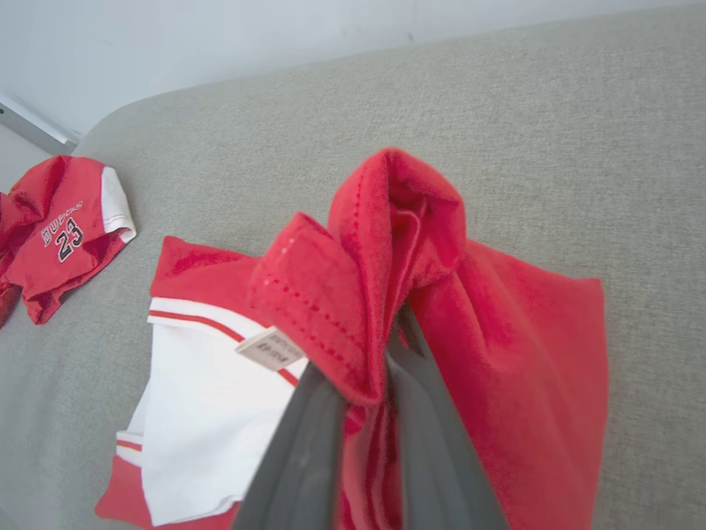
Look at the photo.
- Would you say the spot at 376,317 sits under 8 inches away from the camera?
- Yep
- For this image, determine the depth of the spot at 245,72. Round it. Use a full sentence.
- Relative to the camera, the spot at 245,72 sits at a depth of 24 inches.
- What depth would a depth sensor at the camera report for the spot at 248,210? Round it. Use a full sentence.
- Seen from the camera, the spot at 248,210 lies at a depth of 11 inches.
